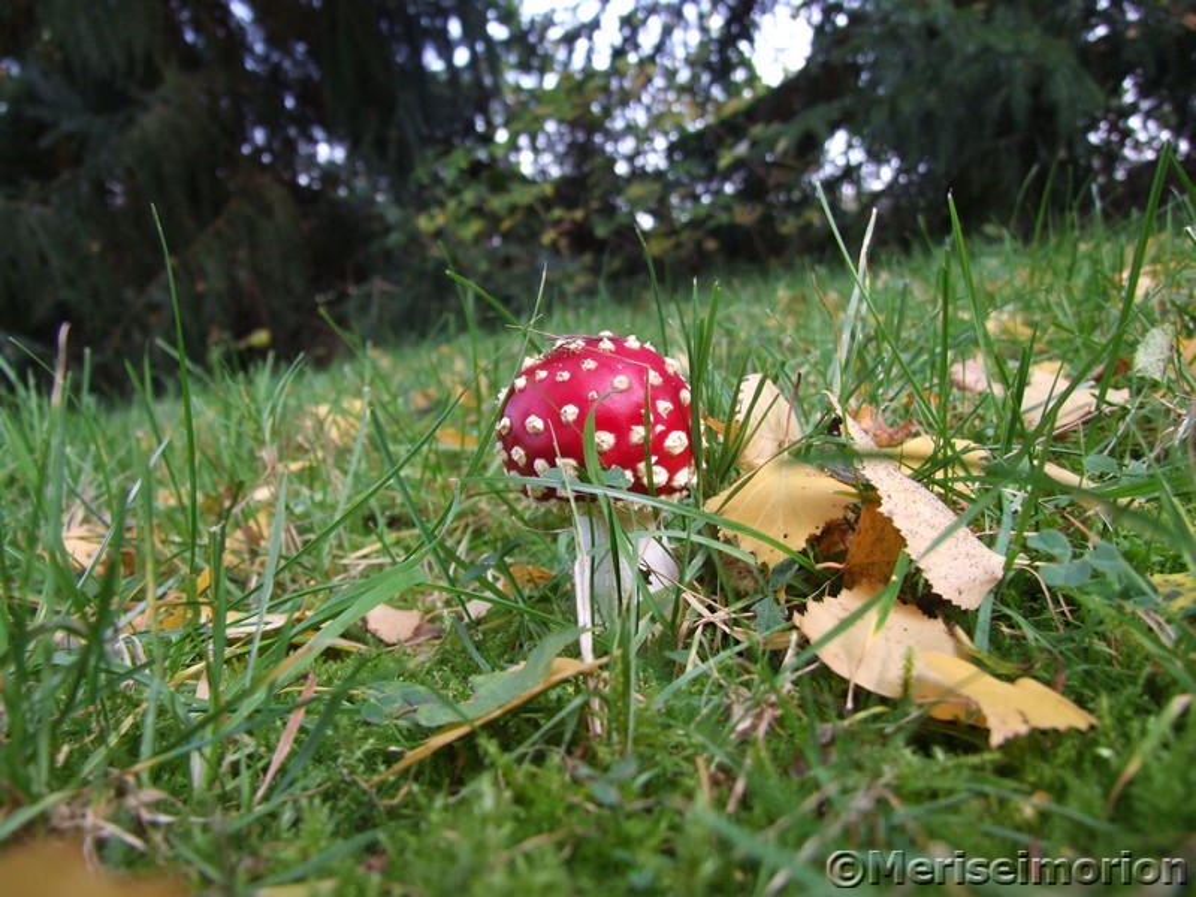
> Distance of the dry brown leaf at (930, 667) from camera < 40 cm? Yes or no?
Yes
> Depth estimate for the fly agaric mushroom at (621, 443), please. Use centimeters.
24.4 cm
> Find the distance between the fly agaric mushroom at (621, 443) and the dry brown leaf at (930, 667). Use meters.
0.096 m
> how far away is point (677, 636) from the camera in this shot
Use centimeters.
22.7 cm
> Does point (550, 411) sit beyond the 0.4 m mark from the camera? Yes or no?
No
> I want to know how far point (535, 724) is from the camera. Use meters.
0.199 m
